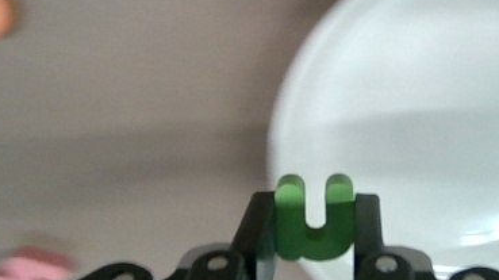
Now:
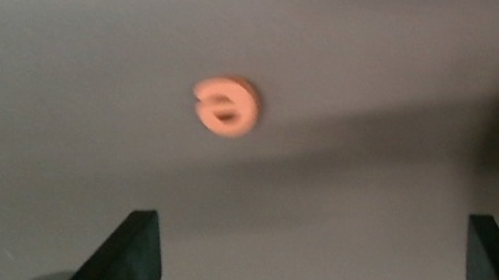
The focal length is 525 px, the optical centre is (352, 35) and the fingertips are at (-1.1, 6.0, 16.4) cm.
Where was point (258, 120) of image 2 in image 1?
[11, 30]
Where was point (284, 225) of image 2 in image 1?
[35, 148]
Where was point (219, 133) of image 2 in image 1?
out of view
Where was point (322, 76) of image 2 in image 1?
out of view
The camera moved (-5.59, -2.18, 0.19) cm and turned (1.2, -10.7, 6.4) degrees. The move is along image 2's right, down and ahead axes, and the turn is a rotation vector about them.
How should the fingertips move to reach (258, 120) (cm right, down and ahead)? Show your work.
In image 1: (11, 30)
Lens distortion: small
With the camera's turn undone = (11, 30) rotated by (-1.2, 10.7, -6.4) degrees = (138, 70)
Shift in x = 138 - 258 = -120 px
Pixels from centre = 138 - 352 = -214 px
Depth = (focal length * move right - pixels from centre * move ahead) / shift = (525 * (-5.59) - (-214) * 0.19) / (-120) = (-2934.75 - (-40.66)) / (-120) = -2894.09 / (-120) = 24.1 cm
Right of the camera = (x - centre x) * depth / focal length = (258 - 352) * 24.1 / 525 = -4.3 cm
Down from the camera = (y - centre y) * depth / focal length = (120 - 35) * 24.1 / 525 = 3.9 cm
From the fingertips = (right, down, depth) - fingertips = (-4.3, 3.9, 24.1) - (-1.1, 6.0, 16.4) = (-3.2, -2.1, 7.7) cm
Between the fingers? no
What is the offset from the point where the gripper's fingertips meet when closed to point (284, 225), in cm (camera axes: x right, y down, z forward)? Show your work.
In image 1: (35, 148)
Lens distortion: small
With the camera's turn undone = (35, 148) rotated by (-1.2, 10.7, -6.4) degrees = (169, 176)
Shift in x = 169 - 284 = -115 px
Pixels from centre = 169 - 352 = -183 px
Depth = (focal length * move right - pixels from centre * move ahead) / shift = (525 * (-5.59) - (-183) * 0.19) / (-115) = (-2934.75 - (-34.77)) / (-115) = -2899.98 / (-115) = 25.2 cm
Right of the camera = (x - centre x) * depth / focal length = (284 - 352) * 25.2 / 525 = -3.3 cm
Down from the camera = (y - centre y) * depth / focal length = (225 - 35) * 25.2 / 525 = 9.1 cm
From the fingertips = (right, down, depth) - fingertips = (-3.3, 9.1, 25.2) - (-1.1, 6.0, 16.4) = (-2.2, 3.1, 8.8) cm
Between the fingers? no
